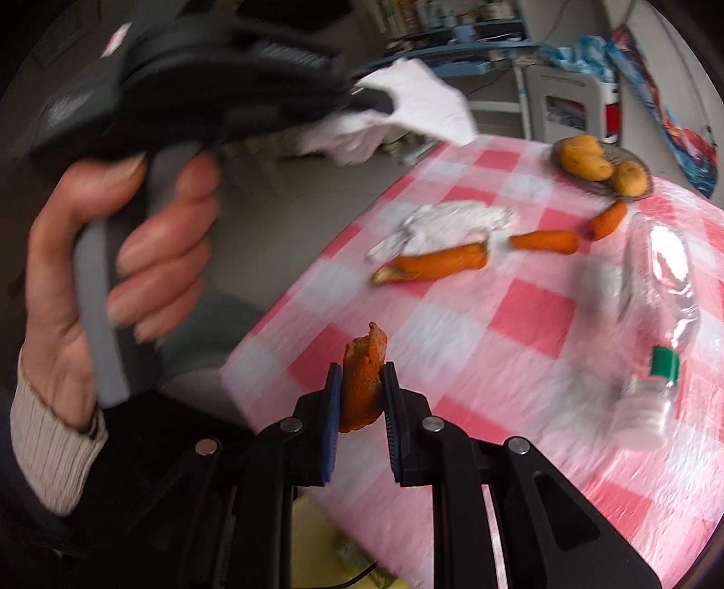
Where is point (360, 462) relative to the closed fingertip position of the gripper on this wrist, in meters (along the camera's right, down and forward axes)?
(-0.002, 0.063, 0.025)

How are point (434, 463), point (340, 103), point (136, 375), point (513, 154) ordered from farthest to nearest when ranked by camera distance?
point (513, 154), point (340, 103), point (136, 375), point (434, 463)

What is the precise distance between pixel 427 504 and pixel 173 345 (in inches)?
21.12

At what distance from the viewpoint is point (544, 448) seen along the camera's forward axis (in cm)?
11.9

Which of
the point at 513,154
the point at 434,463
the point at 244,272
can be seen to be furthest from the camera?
the point at 244,272

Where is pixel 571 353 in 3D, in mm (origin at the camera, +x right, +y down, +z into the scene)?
(140, 33, 144)

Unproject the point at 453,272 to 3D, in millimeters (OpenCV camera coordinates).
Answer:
(75, -26, 218)

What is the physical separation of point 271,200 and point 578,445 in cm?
195.8

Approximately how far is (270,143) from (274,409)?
2699 mm

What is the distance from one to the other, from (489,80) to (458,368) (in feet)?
4.940

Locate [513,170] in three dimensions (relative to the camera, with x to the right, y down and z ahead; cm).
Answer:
(19.1, -16.8, 28.3)

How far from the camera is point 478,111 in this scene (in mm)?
1178

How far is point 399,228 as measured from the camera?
285 mm

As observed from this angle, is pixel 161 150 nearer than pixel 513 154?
Yes

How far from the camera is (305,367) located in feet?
0.708

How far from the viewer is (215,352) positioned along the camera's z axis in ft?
1.390

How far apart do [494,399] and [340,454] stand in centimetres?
10.4

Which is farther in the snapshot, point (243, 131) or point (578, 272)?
point (578, 272)

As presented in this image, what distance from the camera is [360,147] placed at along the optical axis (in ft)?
0.564

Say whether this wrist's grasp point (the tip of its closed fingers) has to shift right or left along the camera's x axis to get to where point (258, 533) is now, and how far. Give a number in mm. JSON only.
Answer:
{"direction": "left", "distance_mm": 22}

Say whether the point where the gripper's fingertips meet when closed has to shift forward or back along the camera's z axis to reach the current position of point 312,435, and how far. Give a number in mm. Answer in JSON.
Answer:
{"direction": "back", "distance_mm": 53}

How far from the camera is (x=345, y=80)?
3.50 inches

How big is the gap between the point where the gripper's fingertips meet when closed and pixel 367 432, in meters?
0.060

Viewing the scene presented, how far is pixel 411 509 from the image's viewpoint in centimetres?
12.6

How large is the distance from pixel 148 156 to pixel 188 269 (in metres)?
0.050

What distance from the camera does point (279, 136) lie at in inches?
79.45

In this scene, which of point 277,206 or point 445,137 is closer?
point 445,137
